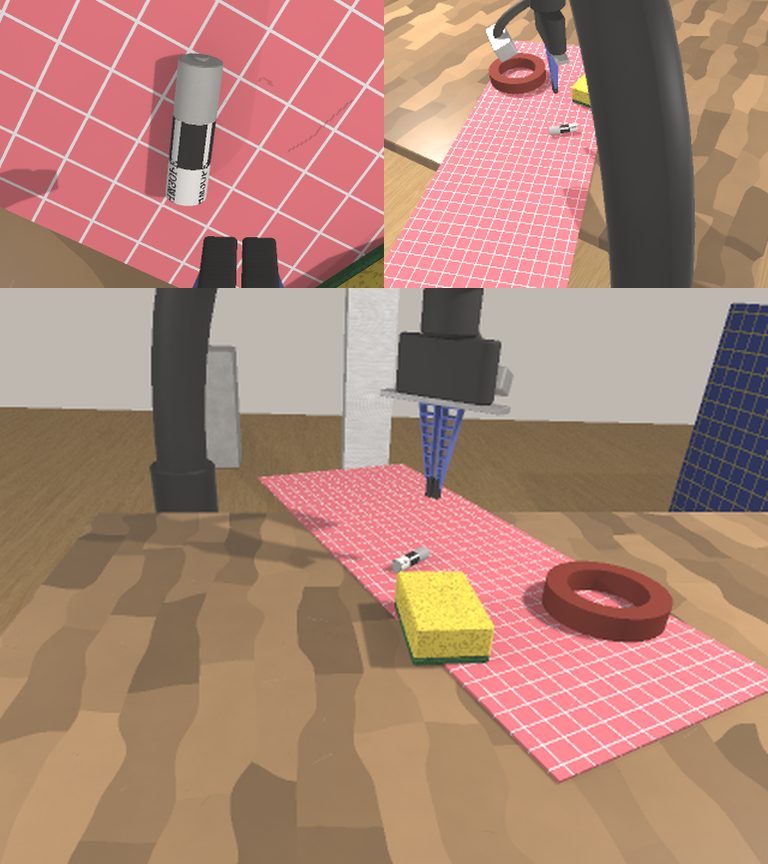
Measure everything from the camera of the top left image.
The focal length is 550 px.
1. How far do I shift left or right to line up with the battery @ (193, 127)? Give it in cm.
left 1.6 cm
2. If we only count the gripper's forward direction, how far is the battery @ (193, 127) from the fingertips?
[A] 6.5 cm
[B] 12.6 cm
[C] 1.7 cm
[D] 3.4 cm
[A] 6.5 cm
